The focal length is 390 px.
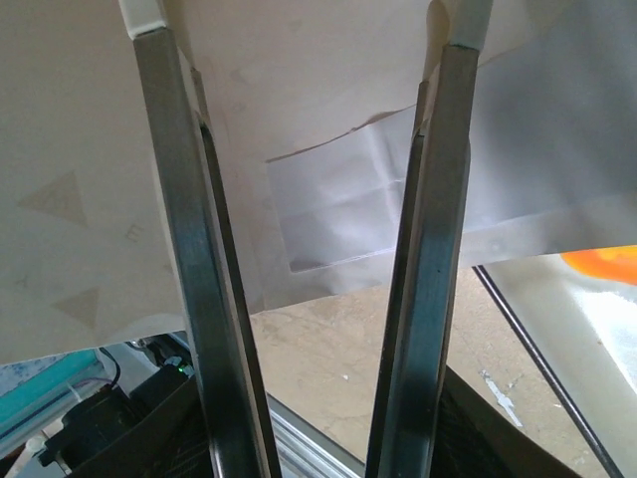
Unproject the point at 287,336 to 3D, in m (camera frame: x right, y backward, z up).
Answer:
(-0.025, -0.307, -0.078)

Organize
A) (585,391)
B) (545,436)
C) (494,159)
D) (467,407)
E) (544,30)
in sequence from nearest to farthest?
(467,407) → (544,30) → (494,159) → (585,391) → (545,436)

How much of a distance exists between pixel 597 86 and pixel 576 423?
154 millimetres

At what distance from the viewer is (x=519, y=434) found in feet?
0.205

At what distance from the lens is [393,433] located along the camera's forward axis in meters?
0.068

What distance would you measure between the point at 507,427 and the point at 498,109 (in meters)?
0.115

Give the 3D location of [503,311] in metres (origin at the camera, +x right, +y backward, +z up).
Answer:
(0.087, -0.184, -0.035)

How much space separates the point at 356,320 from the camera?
249 mm

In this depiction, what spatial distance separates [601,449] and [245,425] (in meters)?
0.197

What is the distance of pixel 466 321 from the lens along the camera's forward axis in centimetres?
20.0

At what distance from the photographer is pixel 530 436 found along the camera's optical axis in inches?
8.16

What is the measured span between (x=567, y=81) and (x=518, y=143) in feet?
0.080

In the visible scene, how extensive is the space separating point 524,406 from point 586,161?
13.4cm

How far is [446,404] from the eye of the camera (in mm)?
76

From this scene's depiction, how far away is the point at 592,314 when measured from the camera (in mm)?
156

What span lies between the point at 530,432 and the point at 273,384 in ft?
0.719

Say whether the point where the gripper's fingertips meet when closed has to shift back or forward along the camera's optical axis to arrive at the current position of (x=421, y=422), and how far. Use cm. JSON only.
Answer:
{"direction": "back", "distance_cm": 2.8}

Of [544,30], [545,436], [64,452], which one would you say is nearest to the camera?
[544,30]

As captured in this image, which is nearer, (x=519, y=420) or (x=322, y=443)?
(x=519, y=420)

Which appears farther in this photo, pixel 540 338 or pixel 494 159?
pixel 540 338

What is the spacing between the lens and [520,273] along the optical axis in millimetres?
168

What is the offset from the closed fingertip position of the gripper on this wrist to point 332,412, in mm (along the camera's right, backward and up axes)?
(10, -221, -111)

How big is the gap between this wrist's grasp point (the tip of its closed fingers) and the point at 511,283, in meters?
0.115

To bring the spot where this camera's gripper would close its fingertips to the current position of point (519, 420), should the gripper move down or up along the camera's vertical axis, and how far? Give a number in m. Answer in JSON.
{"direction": "down", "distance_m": 0.066}

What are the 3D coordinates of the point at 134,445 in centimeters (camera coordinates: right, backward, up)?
(-2.9, -6.1, -3.3)

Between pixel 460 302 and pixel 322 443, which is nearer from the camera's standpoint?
pixel 460 302

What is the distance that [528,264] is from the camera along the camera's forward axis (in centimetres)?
16.3
